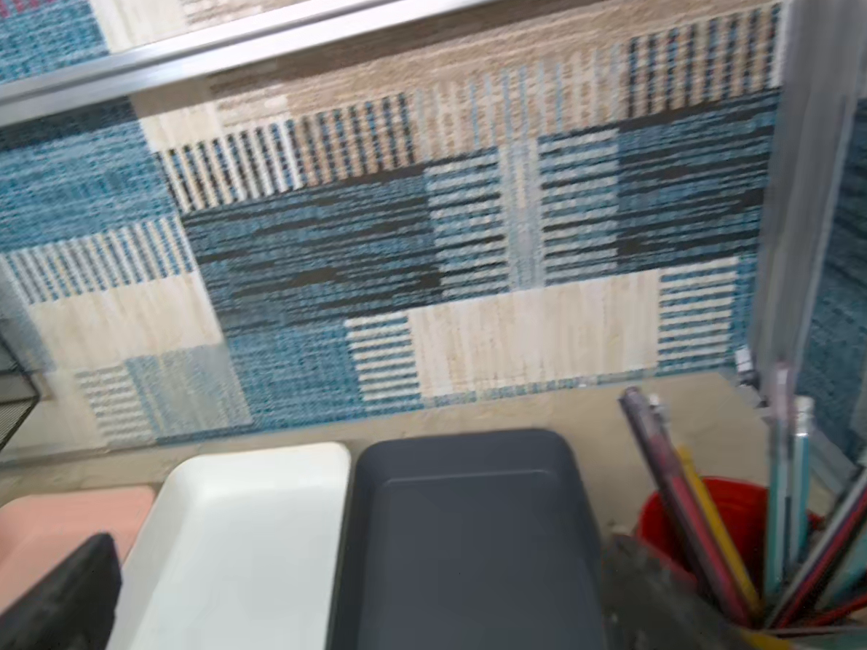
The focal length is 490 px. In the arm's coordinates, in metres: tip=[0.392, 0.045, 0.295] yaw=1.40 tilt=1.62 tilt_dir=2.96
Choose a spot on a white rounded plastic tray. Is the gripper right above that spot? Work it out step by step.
White rounded plastic tray: at (215, 649)
Going straight down, the gripper lands: below the picture
Gap right in the picture ≈ -0.169 m
Gap up in the picture ≈ 0.171 m
Picture right, in the arm's axes = (cos(yaw), sin(yaw)) = (cos(1.40), sin(1.40)) = (0.170, 0.985)
Picture up, in the arm's axes = (-sin(yaw), cos(yaw)) = (-0.985, 0.170)
Move = gap right × picture right + gap up × picture up = -0.169 × (0.170, 0.985) + 0.171 × (-0.985, 0.170) = (-0.197, -0.137) m
Goal = tip + move = (0.392, 0.045) + (-0.197, -0.137) = (0.195, -0.092) m
Length of the move = √((-0.197)² + (-0.137)²) = 0.240 m
Lined up (within 0.02 m)? 0.240 ≥ 0.02, so no
